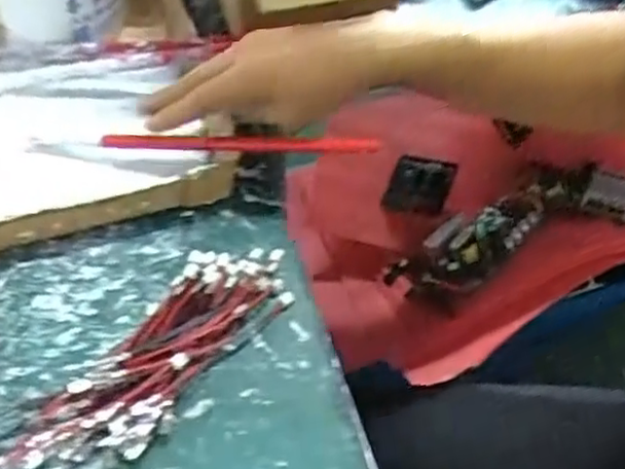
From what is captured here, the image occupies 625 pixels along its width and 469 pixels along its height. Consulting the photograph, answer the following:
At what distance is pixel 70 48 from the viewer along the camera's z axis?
1.858 ft

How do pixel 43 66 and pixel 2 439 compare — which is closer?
pixel 2 439

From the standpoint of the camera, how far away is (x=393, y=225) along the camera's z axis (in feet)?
3.484

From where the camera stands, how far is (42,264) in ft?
1.569

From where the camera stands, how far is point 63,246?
487 mm

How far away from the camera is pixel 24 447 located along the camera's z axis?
399mm

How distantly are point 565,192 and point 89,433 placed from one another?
79.6 cm

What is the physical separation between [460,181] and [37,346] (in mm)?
690

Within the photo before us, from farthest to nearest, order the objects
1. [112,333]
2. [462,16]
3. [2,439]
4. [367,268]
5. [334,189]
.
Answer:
1. [367,268]
2. [334,189]
3. [462,16]
4. [112,333]
5. [2,439]

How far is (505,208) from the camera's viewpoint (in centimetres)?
100.0

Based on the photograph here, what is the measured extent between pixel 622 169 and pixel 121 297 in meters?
0.791

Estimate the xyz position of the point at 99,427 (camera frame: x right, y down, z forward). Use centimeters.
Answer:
(-12.0, 10.9, 39.7)

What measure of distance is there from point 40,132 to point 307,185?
0.465 meters

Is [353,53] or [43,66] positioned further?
[43,66]

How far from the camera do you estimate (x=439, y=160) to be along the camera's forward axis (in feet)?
3.293

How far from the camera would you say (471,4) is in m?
0.631

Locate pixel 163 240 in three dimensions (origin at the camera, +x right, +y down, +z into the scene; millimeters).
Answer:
(-104, 4, 493)

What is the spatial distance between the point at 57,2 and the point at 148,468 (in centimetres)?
37.0

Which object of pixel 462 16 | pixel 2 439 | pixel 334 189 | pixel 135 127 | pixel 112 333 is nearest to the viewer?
pixel 2 439

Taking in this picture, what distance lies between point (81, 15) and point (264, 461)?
0.388 meters

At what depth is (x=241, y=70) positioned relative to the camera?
45.1cm

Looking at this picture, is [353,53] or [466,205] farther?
[466,205]

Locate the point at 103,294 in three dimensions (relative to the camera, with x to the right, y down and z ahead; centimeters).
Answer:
(-13.9, 4.0, 46.6)
